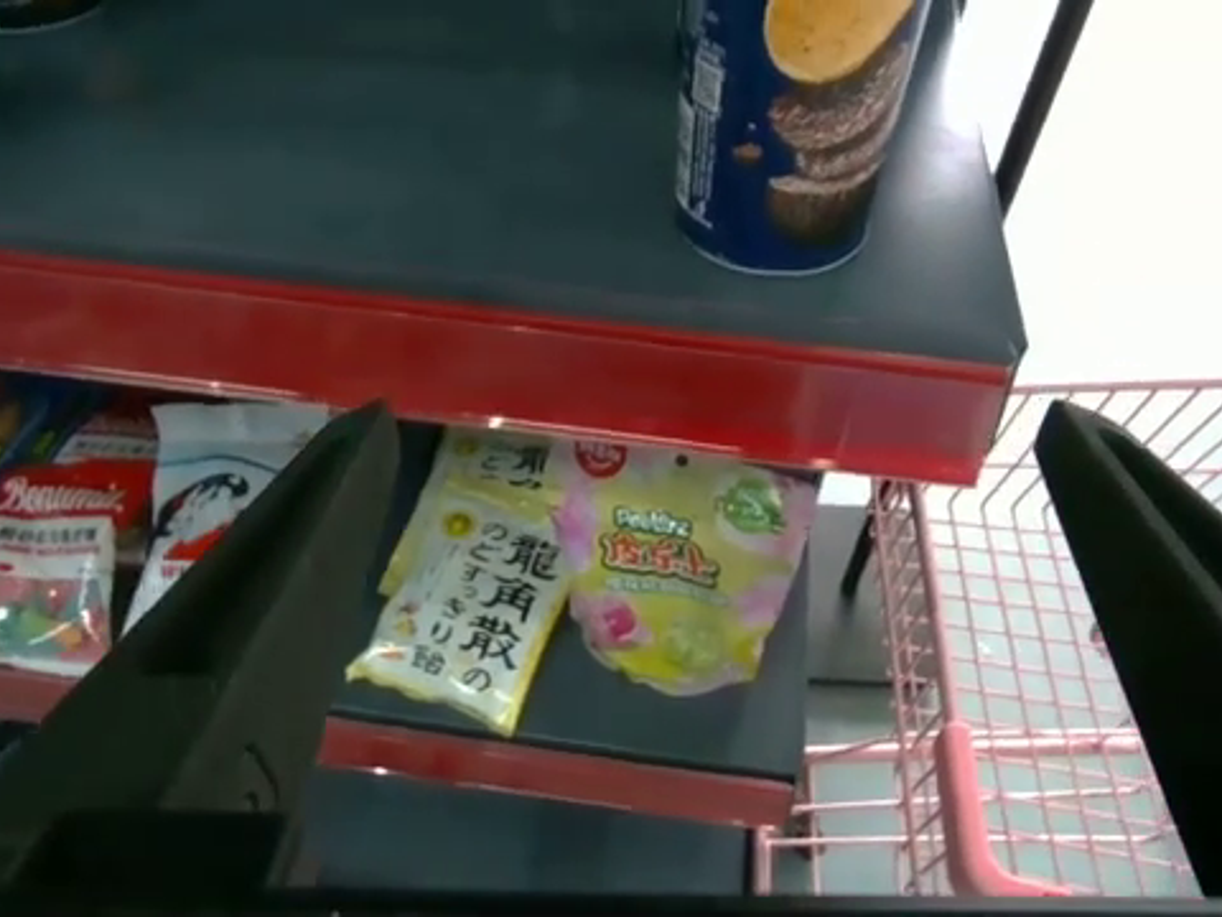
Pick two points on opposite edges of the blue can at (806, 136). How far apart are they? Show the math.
Actual size: about 6.1 cm
Endpoints: (677, 132), (891, 139)
Apparent size = sqrt((891 - 677)^2 + (139 - 132)^2) = 214 px
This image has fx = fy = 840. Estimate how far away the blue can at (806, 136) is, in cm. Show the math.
Distance from the camera = focal length * actual size / apparent size = 840 * 6.1 / 214 = 23.9 cm
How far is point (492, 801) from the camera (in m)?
0.94
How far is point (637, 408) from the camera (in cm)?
26.2
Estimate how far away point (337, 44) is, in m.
0.37
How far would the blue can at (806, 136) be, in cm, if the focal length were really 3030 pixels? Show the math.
Distance from the camera = focal length * actual size / apparent size = 3030 * 6.1 / 214 = 86.4 cm
